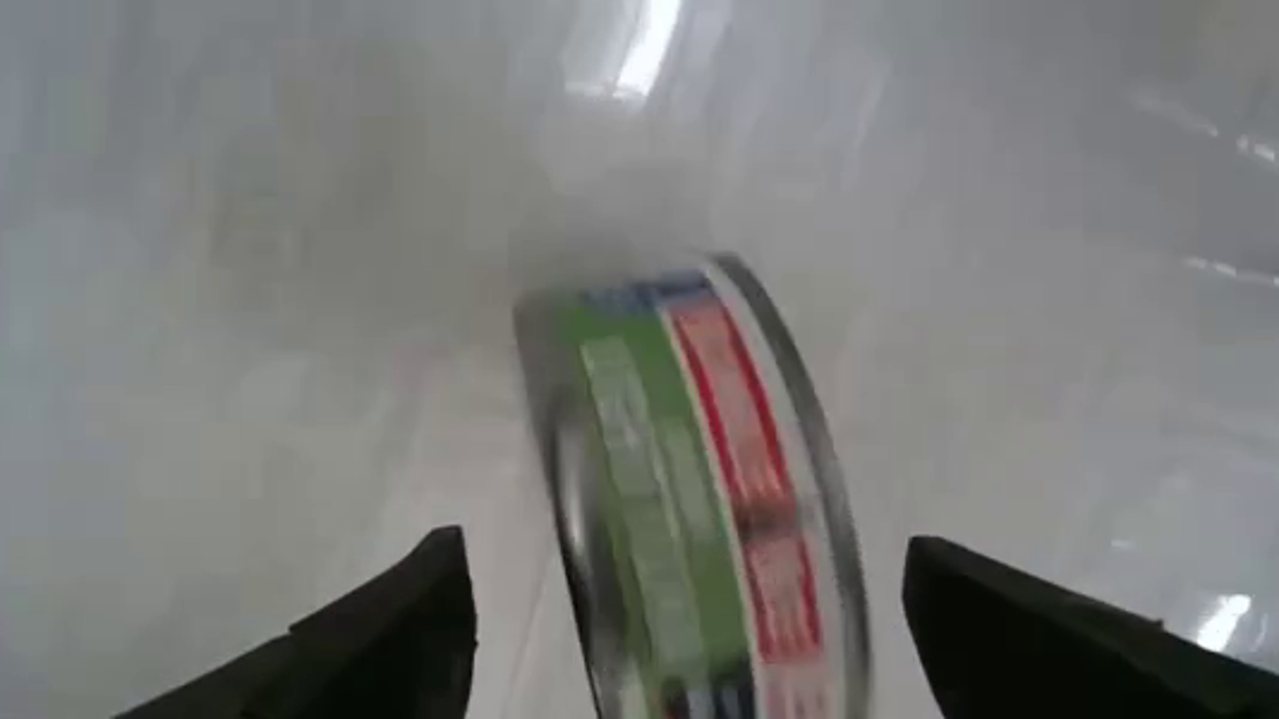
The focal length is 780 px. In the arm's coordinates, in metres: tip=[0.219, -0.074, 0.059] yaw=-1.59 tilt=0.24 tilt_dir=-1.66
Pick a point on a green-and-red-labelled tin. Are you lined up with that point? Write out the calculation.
Green-and-red-labelled tin: at (693, 528)
Going straight down, the gripper lands at: (708, 566)
Error right in the image ≈ -0.007 m
Error up in the image ≈ 0.015 m
Image right, in the arm's axes = (cos(yaw), sin(yaw)) = (cos(-1.59), sin(-1.59)) = (-0.019, -1.000)
Image up, in the arm's axes = (-sin(yaw), cos(yaw)) = (1.000, -0.019)
Move = error right × image right + error up × image up = -0.007 × (-0.019, -1.000) + 0.015 × (1.000, -0.019) = (0.015, 0.007) m
Goal = tip + move = (0.219, -0.074) + (0.015, 0.007) = (0.234, -0.067) m
Distance to move = √(0.015² + 0.007²) = 0.017 m
Lined up (within 0.02 m)? 0.017 < 0.02, so yes
